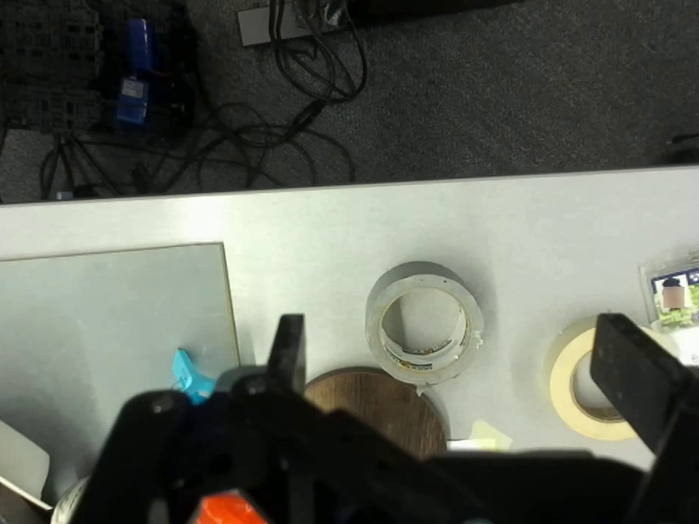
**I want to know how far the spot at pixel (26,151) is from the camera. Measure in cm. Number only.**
129.9

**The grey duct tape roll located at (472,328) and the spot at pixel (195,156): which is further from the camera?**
spot at pixel (195,156)

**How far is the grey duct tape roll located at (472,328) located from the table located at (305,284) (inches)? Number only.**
6.5

